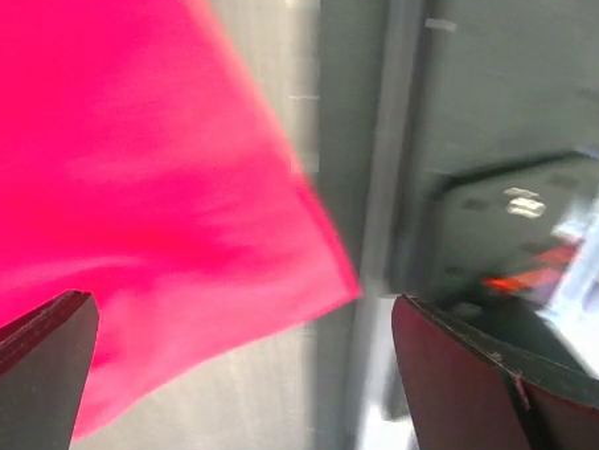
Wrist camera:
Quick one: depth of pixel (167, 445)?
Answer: Its depth is about 28.1 cm.
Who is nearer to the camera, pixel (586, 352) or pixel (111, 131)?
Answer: The closer one is pixel (111, 131).
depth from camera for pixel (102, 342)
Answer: Pixel (102, 342) sits about 20.0 cm away.
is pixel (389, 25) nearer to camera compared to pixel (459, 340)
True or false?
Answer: False
